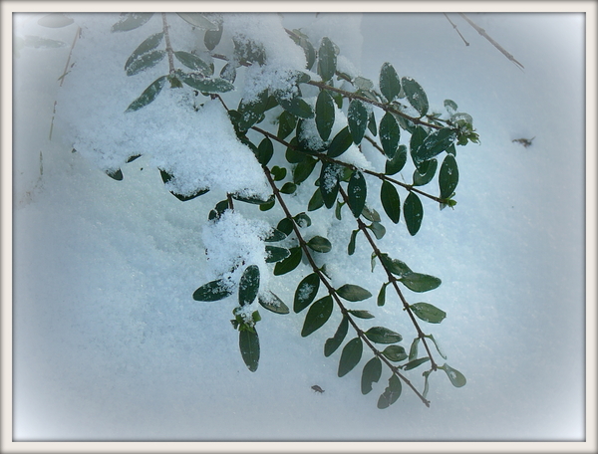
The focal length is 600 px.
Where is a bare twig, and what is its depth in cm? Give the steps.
Position in the image: (491, 40)
Opposite edges: (458, 13), (522, 68)
Span in the image = √((522 − 458)² + (68 − 13)²) = 84 px
True span ≈ 5.9 cm
Distance = focal length × true span / span in the image = 600 × 5.9 / 84 = 42.1 cm
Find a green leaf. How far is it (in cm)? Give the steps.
Position in the image: (206, 83)
Opposite edges: (177, 74), (233, 89)
Span in the image = √((233 − 177)² + (89 − 74)²) = 58 px
True span ≈ 3.0 cm
Distance = focal length × true span / span in the image = 600 × 3.0 / 58 = 31.0 cm
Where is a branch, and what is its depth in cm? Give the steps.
Position in the image: (332, 289)
Opposite edges: (262, 167), (428, 406)
Span in the image = √((428 − 262)² + (406 − 167)²) = 291 px
True span ≈ 17.3 cm
Distance = focal length × true span / span in the image = 600 × 17.3 / 291 = 35.7 cm
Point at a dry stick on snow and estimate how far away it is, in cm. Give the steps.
Position in the image: (63, 78)
Opposite edges: (48, 139), (78, 27)
Span in the image = √((78 − 48)² + (139 − 27)²) = 116 px
True span ≈ 7.3 cm
Distance = focal length × true span / span in the image = 600 × 7.3 / 116 = 37.8 cm
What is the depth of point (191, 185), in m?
0.329
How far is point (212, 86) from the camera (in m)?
0.310
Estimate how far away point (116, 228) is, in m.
0.403
